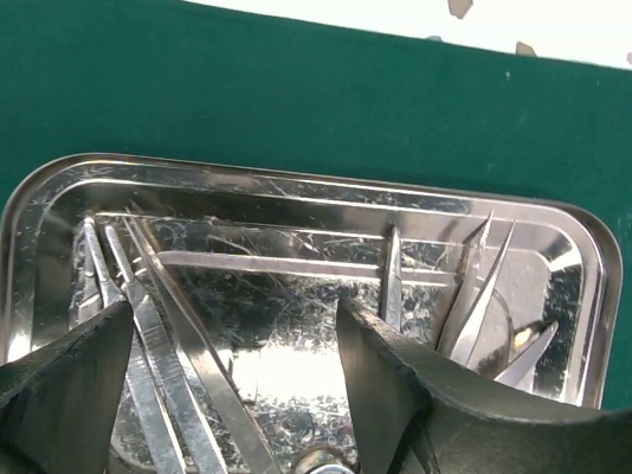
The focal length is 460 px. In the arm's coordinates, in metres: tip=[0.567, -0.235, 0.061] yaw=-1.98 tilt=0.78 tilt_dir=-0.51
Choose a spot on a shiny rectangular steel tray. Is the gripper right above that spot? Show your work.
Shiny rectangular steel tray: pixel (262, 245)
Going straight down, the gripper lands at: (230, 286)
Gap right in the picture ≈ 0.013 m
Gap up in the picture ≈ 0.015 m
Picture right, in the arm's axes = (cos(yaw), sin(yaw)) = (cos(-1.98), sin(-1.98)) = (-0.398, -0.917)
Picture up, in the arm's axes = (-sin(yaw), cos(yaw)) = (0.917, -0.398)
Move = gap right × picture right + gap up × picture up = 0.013 × (-0.398, -0.917) + 0.015 × (0.917, -0.398) = (0.009, -0.018) m
New position = tip + move = (0.567, -0.235) + (0.009, -0.018) = (0.576, -0.253) m
Distance to move = √(0.009² + (-0.018)²) = 0.02012 m
Lined up (within 0.02 m)? 0.02012 ≥ 0.02, so no
